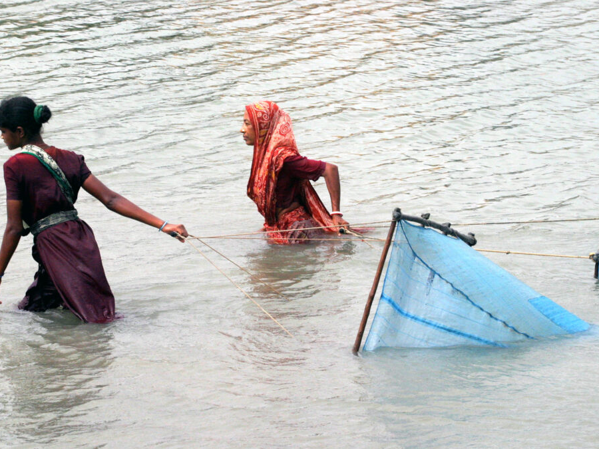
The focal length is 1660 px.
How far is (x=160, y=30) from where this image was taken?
29.9m

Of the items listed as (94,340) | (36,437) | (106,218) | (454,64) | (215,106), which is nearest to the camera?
(36,437)

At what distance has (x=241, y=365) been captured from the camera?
872cm

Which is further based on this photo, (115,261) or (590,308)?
(115,261)

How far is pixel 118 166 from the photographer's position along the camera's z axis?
1828cm

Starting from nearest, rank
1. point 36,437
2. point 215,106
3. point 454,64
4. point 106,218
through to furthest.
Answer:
point 36,437 < point 106,218 < point 215,106 < point 454,64

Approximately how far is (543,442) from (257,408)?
56.9 inches

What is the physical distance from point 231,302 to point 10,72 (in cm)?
1443

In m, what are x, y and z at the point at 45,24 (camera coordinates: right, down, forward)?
(-4.59, -3.61, 29.95)

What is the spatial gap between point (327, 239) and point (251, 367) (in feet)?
9.09

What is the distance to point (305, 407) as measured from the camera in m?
7.68

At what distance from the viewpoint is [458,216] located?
14847 mm

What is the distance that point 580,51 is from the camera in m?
29.1

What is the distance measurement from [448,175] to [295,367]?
9.17 metres

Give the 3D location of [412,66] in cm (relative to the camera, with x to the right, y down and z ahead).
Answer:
(182, -253, 2669)

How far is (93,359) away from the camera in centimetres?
886

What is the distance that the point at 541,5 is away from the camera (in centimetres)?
3667

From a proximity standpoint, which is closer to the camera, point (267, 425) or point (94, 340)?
point (267, 425)

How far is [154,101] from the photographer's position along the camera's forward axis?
23.0m

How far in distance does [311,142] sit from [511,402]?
12.8 metres

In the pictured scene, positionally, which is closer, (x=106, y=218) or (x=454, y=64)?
(x=106, y=218)

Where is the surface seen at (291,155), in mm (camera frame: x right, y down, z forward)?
(-64, -524, 12680)

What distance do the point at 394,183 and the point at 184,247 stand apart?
408 centimetres
